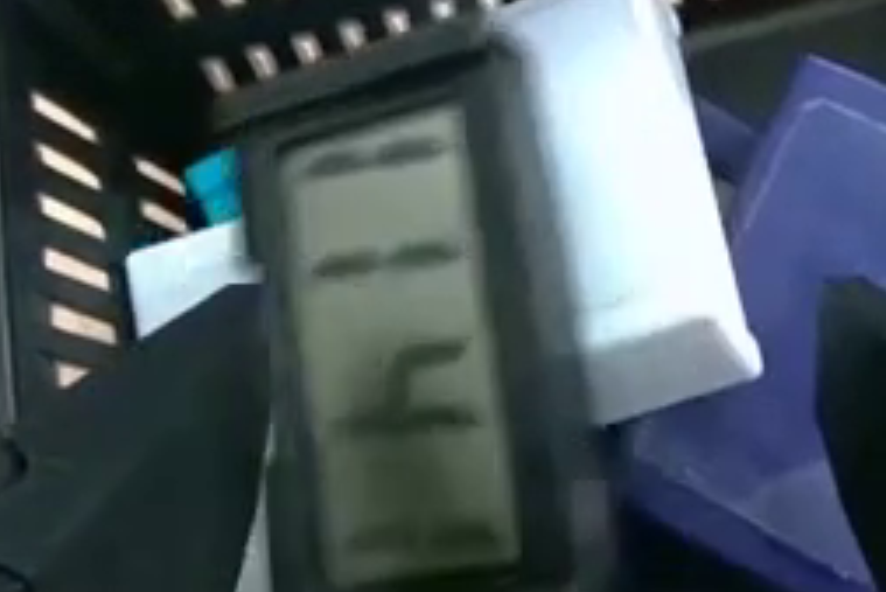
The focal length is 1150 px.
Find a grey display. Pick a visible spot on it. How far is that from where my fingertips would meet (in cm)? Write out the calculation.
Where the fingertips would meet: at (571, 349), depth ≈ 10.9 cm
Grey display: at (390, 303), depth ≈ 12.1 cm
Ahead = object depth − fingertip depth = 12.1 − 10.9 = 1.2 cm
Right of the fingertips ≈ -1.8 cm
Down from the fingertips ≈ -0.3 cm
Straight-line distance = √(ahead² + right² + down²) = √(1.2² + (-1.8)² + (-0.3)²) = 2.2 cm
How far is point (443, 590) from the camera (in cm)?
11.1
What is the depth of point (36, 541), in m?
0.062
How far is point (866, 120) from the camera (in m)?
0.134
